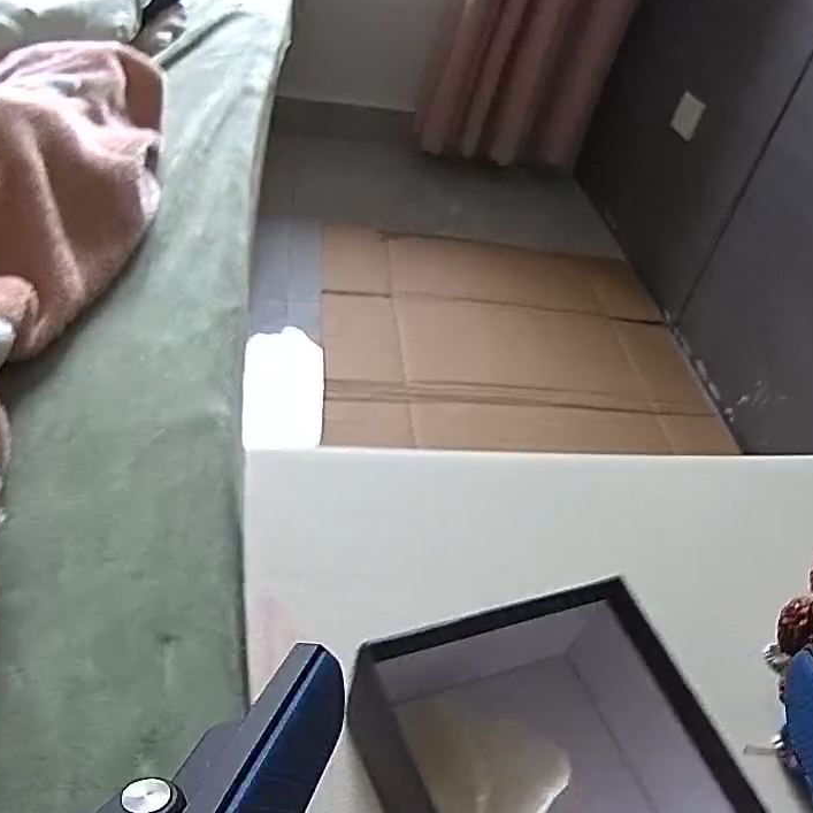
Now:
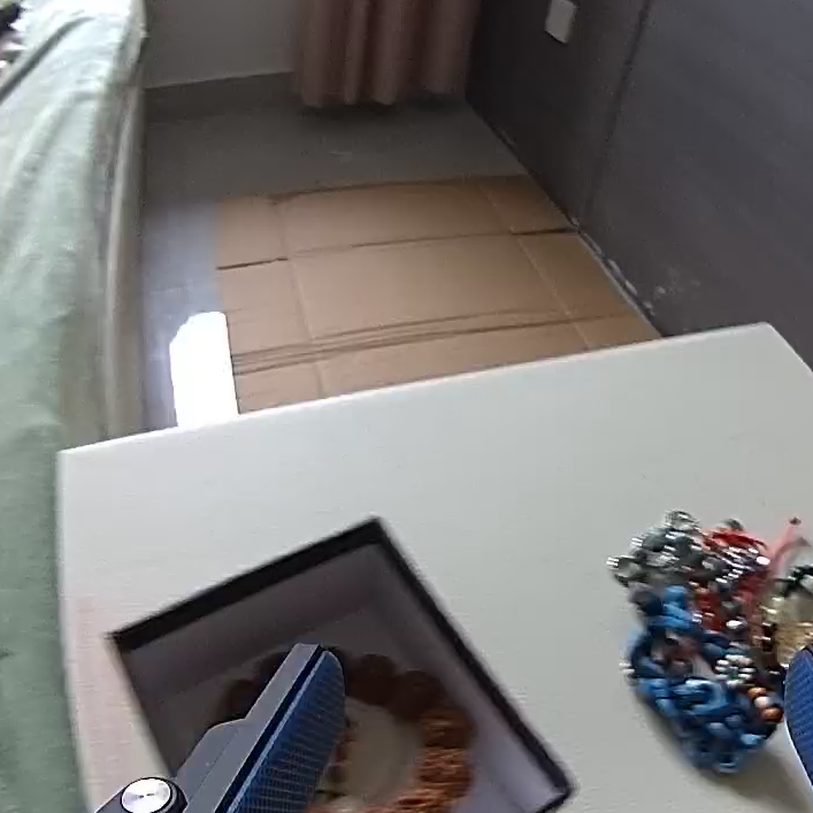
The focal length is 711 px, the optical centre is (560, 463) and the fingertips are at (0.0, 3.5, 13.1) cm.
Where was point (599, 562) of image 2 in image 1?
[755, 647]
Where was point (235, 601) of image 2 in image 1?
[463, 637]
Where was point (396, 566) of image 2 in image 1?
[627, 624]
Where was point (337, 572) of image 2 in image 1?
[556, 622]
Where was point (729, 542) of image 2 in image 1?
out of view
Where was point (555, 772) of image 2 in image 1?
out of view
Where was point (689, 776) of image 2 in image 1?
out of view
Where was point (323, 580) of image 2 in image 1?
[540, 628]
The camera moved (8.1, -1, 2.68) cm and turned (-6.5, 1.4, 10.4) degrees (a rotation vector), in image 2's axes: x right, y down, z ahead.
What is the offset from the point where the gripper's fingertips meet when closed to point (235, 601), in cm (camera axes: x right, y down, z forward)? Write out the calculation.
In image 1: (463, 637)
Lens distortion: too large to triangulate
Depth ≈ 20.9 cm
Right of the camera ≈ -10.5 cm
Down from the camera ≈ 4.5 cm
From the fingertips = (right, down, depth) - fingertips = (-10.5, 4.5, 20.9) - (0.0, 3.5, 13.1) = (-10.5, 1.0, 7.8) cm
Between the fingers? no
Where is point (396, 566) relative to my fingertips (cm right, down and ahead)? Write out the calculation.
In image 1: (627, 624)
Lens distortion: small
With the camera's turn undone = (627, 624) rotated by (6.5, -1.4, -10.4) degrees = (629, 528)
Disparity in x = 629 - 396 = 233 px
Pixels from centre = 629 - 560 = 69 px
Depth = (focal length × move right - pixels from centre × move ahead) / disparity = (711 × 8.1 - 69 × 2.68) / 233 = (5759.1 - 184.92) / 233 = 5574.18 / 233 = 23.9 cm
Right of the camera ≈ -5.7 cm
Down from the camera ≈ 3.6 cm
From the fingertips = (right, down, depth) - fingertips = (-5.7, 3.6, 23.9) - (0.0, 3.5, 13.1) = (-5.7, 0.1, 10.8) cm
Between the fingers? no
